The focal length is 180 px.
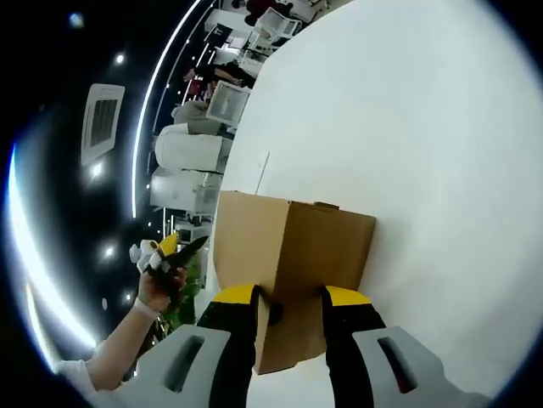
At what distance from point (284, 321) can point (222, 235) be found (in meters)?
0.19

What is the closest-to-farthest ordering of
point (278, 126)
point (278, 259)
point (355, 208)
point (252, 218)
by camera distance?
point (278, 259) < point (252, 218) < point (355, 208) < point (278, 126)

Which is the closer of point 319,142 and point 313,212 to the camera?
point 313,212

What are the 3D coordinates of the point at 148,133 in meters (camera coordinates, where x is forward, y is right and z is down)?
(3.691, -3.824, -2.077)

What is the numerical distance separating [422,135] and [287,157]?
0.23 m

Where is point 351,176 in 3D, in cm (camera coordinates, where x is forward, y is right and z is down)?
(17.8, 7.2, -3.2)

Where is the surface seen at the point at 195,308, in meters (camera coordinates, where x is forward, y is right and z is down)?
(0.620, -0.383, 0.441)

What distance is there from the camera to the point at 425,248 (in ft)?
0.33

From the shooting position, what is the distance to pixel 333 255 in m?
0.12

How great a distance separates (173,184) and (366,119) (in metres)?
6.03

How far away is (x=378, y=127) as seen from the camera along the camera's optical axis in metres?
0.15

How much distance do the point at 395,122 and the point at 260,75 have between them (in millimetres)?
815

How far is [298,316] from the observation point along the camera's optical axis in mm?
110

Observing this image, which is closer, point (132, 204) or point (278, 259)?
point (278, 259)

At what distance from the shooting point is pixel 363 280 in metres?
0.14

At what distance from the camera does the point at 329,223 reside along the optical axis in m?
0.11

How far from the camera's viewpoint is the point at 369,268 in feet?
0.47

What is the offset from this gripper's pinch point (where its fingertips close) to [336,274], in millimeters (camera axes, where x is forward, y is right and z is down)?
(-5, 28, -5)

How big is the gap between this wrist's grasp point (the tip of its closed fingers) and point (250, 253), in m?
0.04

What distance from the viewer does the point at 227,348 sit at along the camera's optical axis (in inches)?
1.94

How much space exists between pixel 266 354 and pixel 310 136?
0.28m

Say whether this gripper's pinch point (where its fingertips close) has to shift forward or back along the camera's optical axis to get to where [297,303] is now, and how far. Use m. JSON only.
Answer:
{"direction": "back", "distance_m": 0.019}

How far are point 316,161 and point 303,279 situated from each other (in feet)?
0.56

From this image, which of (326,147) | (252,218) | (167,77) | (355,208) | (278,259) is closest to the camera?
(278,259)

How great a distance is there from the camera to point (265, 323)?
0.10 metres

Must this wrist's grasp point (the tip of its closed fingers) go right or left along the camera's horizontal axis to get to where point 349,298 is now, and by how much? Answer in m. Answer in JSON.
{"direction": "right", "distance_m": 0.025}

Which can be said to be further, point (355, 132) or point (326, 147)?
point (326, 147)
